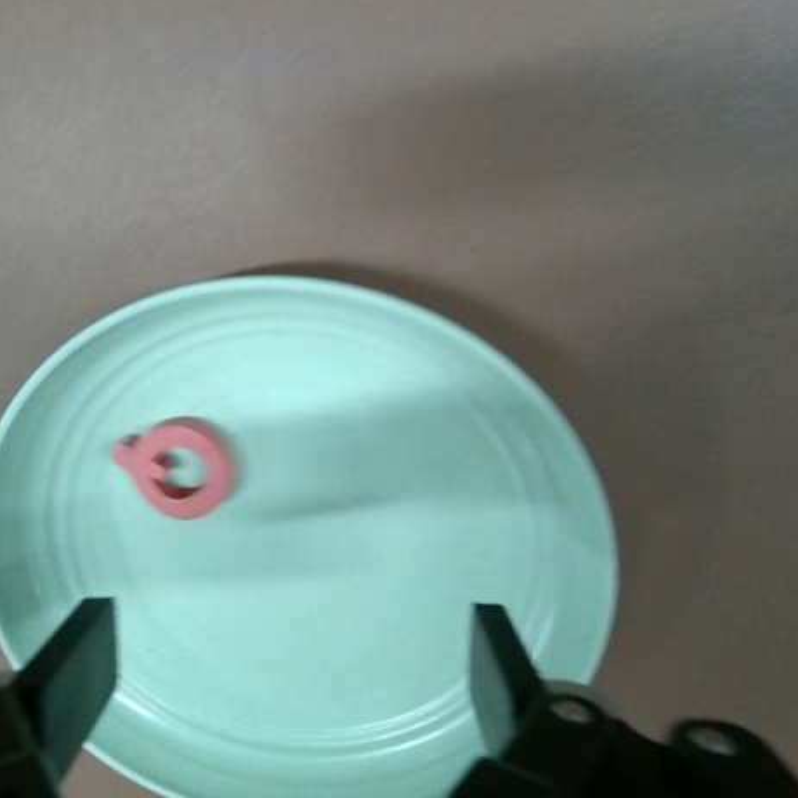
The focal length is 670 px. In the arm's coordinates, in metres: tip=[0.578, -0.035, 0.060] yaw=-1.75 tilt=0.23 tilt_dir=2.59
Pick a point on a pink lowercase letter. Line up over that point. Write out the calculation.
Pink lowercase letter: pixel (177, 469)
Where the gripper would land: (321, 519)
Error right in the picture ≈ -0.046 m
Error up in the picture ≈ 0.019 m
Picture right, in the arm's axes = (cos(yaw), sin(yaw)) = (cos(-1.75), sin(-1.75)) = (-0.178, -0.984)
Picture up, in the arm's axes = (-sin(yaw), cos(yaw)) = (0.984, -0.178)
Move = error right · picture right + error up · picture up = -0.046 · (-0.178, -0.984) + 0.019 · (0.984, -0.178) = (0.027, 0.042) m
Target = tip + move = (0.578, -0.035) + (0.027, 0.042) = (0.605, 0.007) m
Distance to move = √(0.027² + 0.042²) = 0.050 m
Lined up before moving (within 0.02 m)? 0.050 ≥ 0.02, so no
